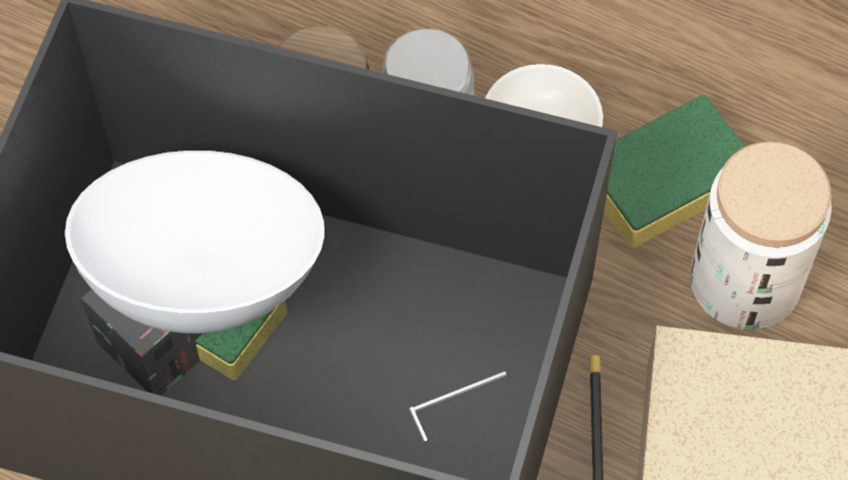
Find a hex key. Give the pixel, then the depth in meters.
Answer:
(445, 397), 1.422 meters

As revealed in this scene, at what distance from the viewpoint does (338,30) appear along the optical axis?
1.42m

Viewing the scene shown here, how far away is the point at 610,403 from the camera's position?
1.43m

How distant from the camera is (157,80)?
4.531 feet

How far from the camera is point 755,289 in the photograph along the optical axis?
138.6 cm

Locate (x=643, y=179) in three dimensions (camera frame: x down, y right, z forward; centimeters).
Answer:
(-4.5, 16.3, 146.9)

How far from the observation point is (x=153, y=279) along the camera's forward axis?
1.36 m

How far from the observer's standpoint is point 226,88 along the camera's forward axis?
1.36 m

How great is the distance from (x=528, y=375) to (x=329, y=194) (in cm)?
19.7

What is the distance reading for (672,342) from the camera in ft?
4.52

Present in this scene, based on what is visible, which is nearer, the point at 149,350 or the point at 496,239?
the point at 149,350

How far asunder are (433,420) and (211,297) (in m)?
0.19

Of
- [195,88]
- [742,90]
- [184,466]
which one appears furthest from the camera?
[742,90]

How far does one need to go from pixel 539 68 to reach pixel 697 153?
14.2 cm

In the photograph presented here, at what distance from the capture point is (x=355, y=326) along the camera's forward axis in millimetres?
1451

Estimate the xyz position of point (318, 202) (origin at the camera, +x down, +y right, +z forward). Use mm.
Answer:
(-28, -79, 1476)

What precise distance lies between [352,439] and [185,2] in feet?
1.31

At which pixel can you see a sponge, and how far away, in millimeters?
[667, 170], 1473 millimeters

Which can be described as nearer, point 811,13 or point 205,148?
point 205,148
